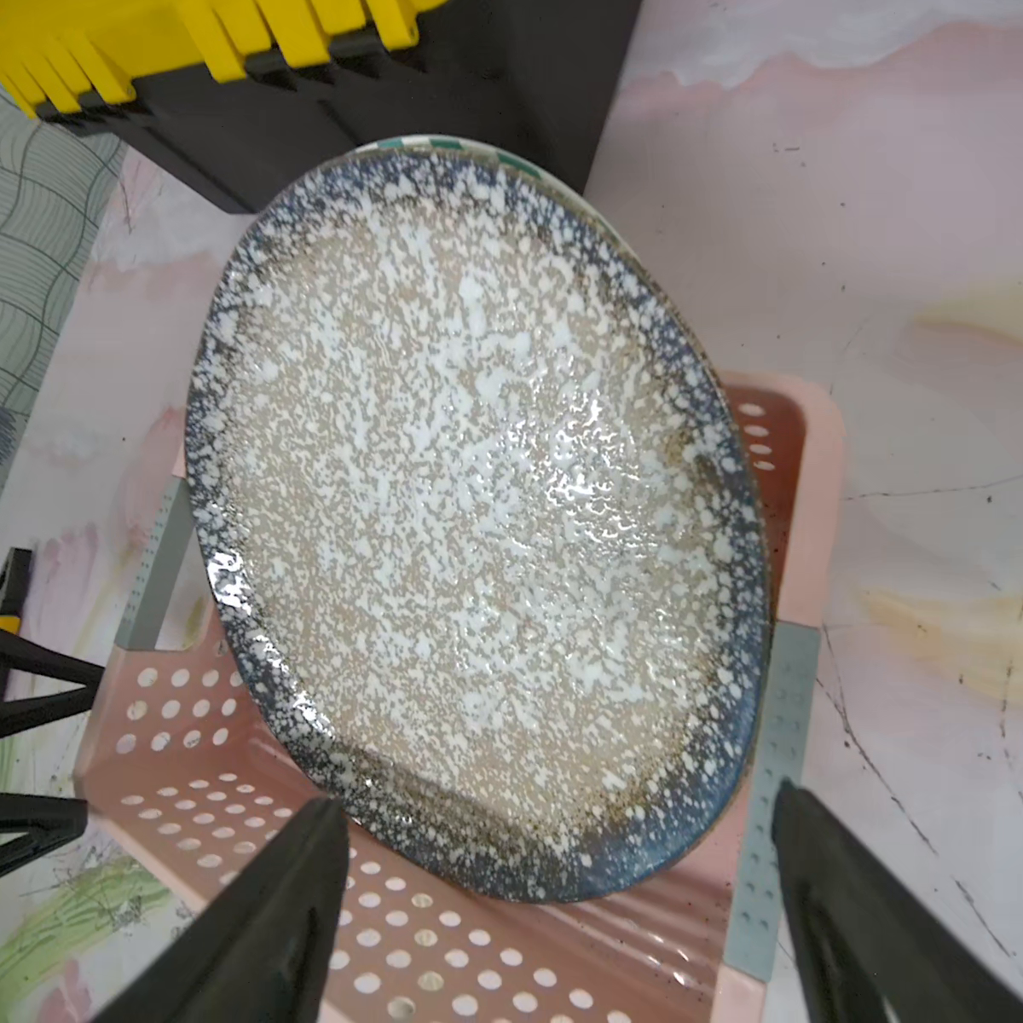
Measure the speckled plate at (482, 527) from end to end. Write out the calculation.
Physical size ~ 26.0 cm
Endpoints: (356, 153), (603, 894)
Size in pixels = sqrt((603 - 356)**2 + (894 - 153)**2) = 781 px
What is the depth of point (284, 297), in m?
0.235
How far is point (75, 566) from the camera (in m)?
0.454
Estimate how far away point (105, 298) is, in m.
0.534
